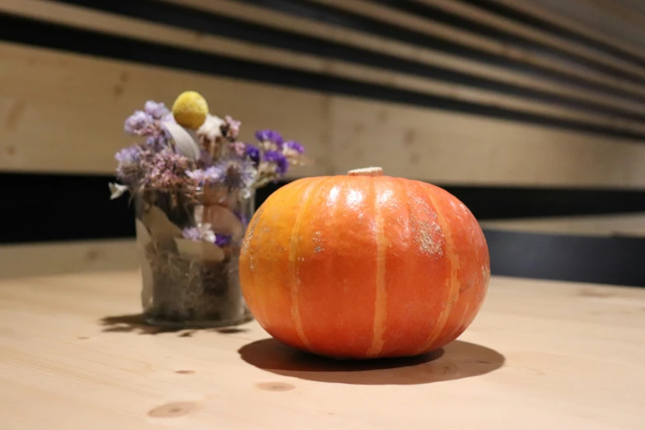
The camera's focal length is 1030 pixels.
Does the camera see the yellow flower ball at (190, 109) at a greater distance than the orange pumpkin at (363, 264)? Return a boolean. True
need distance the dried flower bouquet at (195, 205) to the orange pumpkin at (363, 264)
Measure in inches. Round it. 7
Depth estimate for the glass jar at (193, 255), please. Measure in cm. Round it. 77
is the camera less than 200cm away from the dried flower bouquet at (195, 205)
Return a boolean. True
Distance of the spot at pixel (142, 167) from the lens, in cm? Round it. 77
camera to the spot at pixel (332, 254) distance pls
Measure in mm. 658
